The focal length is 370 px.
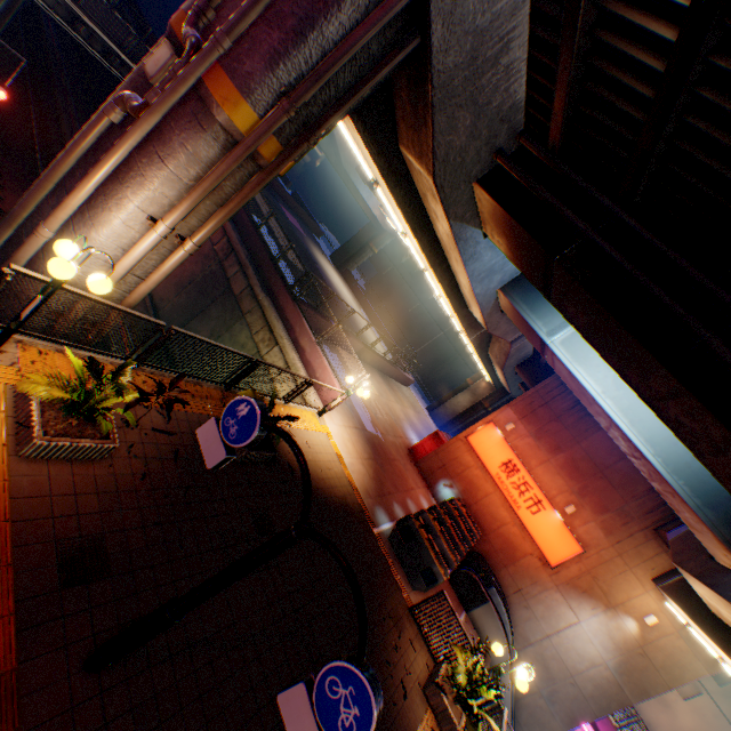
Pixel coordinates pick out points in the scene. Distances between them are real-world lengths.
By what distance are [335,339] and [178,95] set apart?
15783 millimetres

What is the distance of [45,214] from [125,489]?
204 inches

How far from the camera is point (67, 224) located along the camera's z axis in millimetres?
6141

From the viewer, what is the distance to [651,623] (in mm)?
14328

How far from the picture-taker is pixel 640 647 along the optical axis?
1459cm

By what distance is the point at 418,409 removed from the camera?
31.2m

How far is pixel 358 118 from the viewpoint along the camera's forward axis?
23.0 feet

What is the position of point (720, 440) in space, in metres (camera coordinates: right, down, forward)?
(5.45, 1.15, 5.61)

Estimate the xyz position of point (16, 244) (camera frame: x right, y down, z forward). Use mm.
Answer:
(-6493, -2242, 6801)

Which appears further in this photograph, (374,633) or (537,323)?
(537,323)

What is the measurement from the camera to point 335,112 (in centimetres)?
559

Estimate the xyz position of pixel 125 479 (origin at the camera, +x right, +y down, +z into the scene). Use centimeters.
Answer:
(-376, 178, 571)

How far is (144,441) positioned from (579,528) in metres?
17.7

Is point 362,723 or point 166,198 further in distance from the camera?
point 166,198

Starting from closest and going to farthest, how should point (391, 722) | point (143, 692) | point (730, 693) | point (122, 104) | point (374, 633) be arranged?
point (143, 692) < point (122, 104) < point (391, 722) < point (374, 633) < point (730, 693)

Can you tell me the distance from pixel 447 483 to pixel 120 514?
16.3m

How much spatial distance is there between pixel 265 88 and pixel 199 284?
1508cm

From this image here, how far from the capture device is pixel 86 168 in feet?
20.9

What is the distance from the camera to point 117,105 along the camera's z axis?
228 inches

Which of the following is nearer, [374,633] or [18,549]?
[18,549]

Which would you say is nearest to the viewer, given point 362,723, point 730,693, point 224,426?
point 362,723

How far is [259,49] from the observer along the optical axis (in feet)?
16.4

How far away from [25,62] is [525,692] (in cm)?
3265
